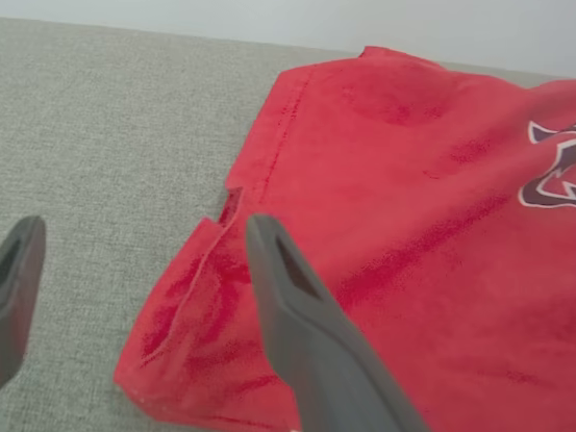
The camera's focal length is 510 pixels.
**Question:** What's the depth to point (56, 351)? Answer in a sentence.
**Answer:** Point (56, 351) sits 0.15 m from the camera.

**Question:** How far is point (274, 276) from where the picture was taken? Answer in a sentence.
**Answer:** In camera coordinates, point (274, 276) has a depth of 0.09 m.

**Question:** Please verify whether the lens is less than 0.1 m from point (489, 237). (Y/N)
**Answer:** N

